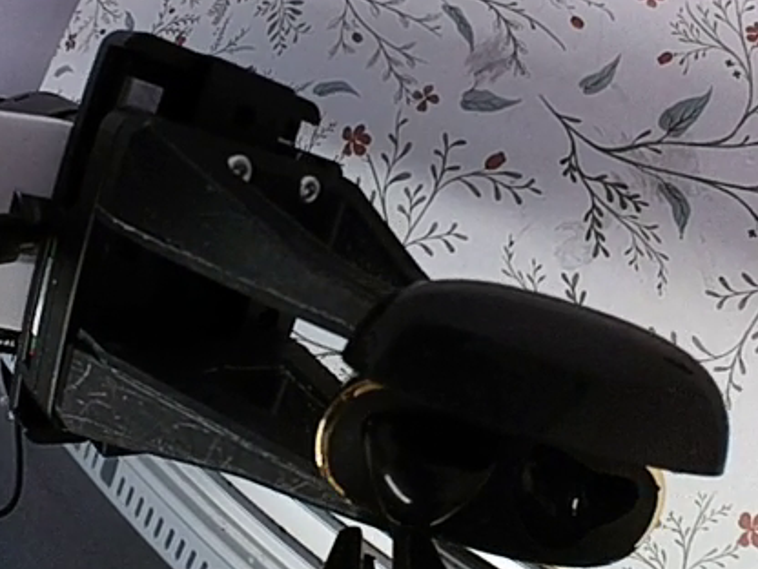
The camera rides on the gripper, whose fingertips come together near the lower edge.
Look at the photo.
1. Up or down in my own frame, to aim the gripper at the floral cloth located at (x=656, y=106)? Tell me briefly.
You'd move up.
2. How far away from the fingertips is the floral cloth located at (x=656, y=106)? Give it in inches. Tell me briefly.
9.8in from the fingertips.
